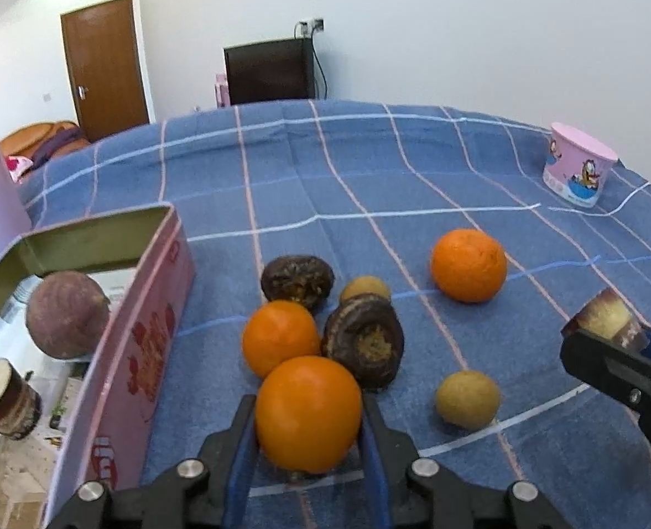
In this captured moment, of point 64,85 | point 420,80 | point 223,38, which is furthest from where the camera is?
point 64,85

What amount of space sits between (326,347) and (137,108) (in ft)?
14.779

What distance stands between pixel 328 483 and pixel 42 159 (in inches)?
139.28

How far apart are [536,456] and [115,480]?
17.1cm

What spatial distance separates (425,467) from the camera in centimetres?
7.1

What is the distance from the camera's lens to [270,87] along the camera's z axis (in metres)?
1.633

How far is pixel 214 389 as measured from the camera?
13.9cm

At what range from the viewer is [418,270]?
21.2 centimetres

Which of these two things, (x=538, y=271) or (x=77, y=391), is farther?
(x=538, y=271)

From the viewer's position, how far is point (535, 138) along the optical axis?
0.409 m

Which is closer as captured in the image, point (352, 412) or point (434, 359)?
point (352, 412)

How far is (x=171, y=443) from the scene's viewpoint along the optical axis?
0.116 metres

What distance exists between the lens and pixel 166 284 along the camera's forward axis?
161 millimetres

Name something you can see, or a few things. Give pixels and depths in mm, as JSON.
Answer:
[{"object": "desk", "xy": [428, 173], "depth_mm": 356}, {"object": "orange", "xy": [308, 414], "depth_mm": 91}, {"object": "pink tin", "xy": [135, 361], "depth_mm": 119}]

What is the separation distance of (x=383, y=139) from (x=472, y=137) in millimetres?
127

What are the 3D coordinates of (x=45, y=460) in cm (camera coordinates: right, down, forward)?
(-13.2, 8.5, 9.6)

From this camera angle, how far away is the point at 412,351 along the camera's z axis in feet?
0.517

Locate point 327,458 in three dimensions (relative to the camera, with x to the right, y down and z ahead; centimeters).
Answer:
(0.1, 5.8, 8.9)
